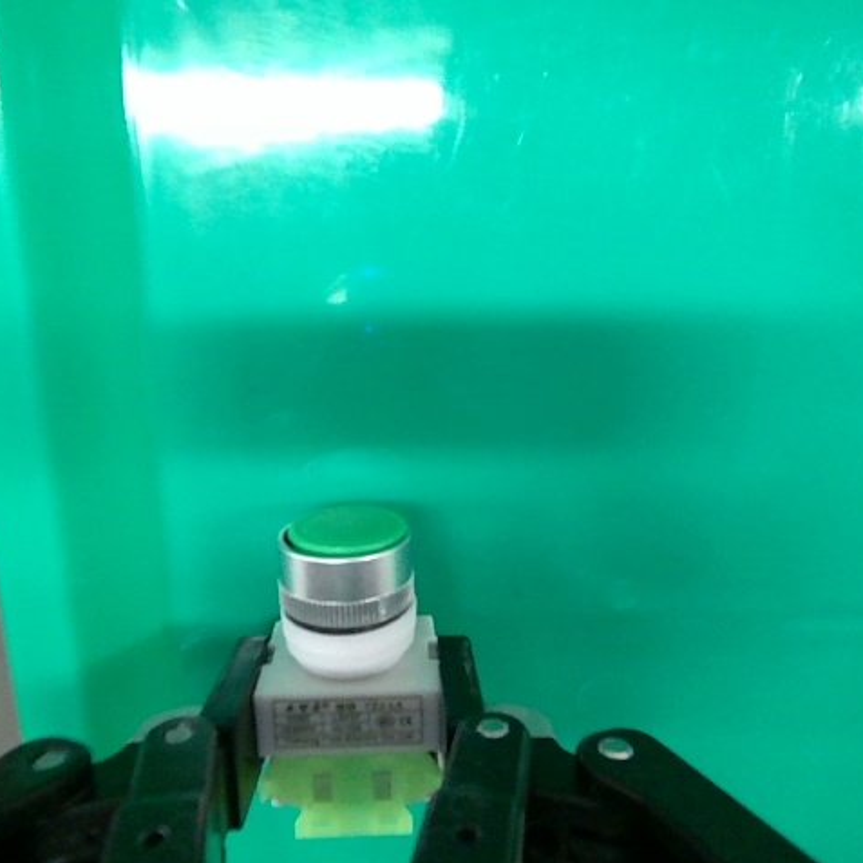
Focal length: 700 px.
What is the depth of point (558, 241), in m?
0.147
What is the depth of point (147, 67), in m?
0.137
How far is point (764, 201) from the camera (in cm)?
14.5
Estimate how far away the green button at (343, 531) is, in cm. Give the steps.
Physical size ~ 2.5 cm
Edges: (288, 531), (407, 531)
Apparent size = 407 - 288 = 119 px
Distance from the camera = focal length * physical size / apparent size = 700 * 2.5 / 119 = 14.7 cm
